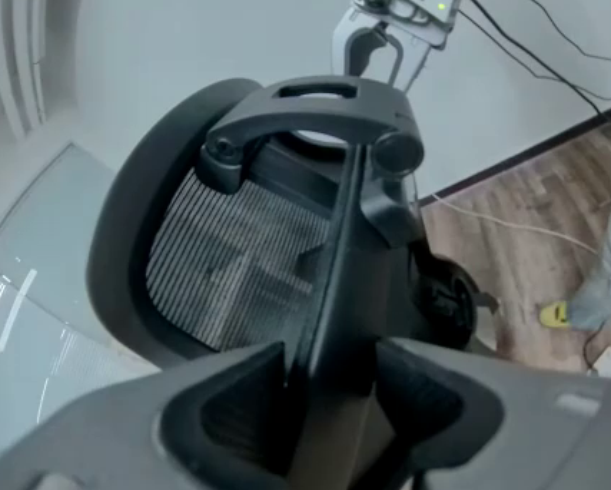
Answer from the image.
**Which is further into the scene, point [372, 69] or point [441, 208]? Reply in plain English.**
Point [441, 208] is further away.

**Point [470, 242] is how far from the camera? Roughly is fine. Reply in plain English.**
Close to 0.95 m.

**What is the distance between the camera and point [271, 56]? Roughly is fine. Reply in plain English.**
That's 0.79 m.

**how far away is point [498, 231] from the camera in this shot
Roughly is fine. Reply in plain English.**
I'd estimate 0.84 m.

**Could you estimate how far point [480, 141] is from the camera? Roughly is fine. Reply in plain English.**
Its depth is about 0.86 m.

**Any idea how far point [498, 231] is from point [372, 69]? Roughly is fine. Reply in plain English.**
They're about 0.98 m apart.

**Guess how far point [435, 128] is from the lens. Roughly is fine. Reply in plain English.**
The camera is 0.88 m from point [435, 128].

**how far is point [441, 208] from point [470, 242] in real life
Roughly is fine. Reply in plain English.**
That's roughly 0.32 m.

